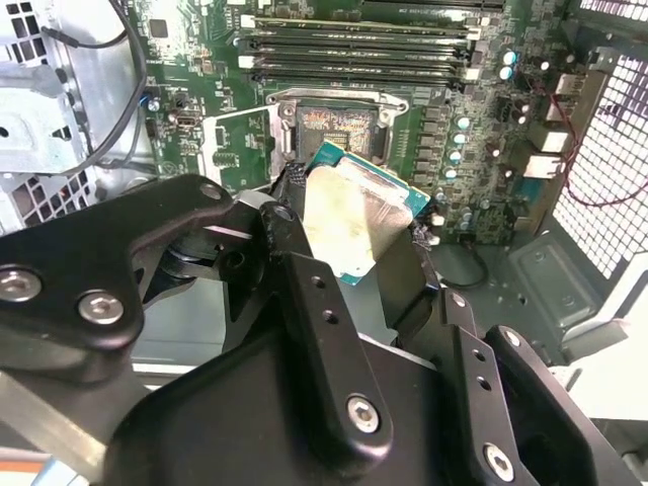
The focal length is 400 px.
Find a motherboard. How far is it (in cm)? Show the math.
Position in the image: (419, 86)
Edge pixels: (146, 122), (562, 122)
Apparent span = 562 - 146 = 416 px
True span ≈ 30.0 cm
Distance = focal length * true span / apparent span = 400 * 30.0 / 416 = 28.8 cm
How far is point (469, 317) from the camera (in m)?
0.114
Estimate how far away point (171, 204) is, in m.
0.091
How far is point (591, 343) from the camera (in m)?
0.226
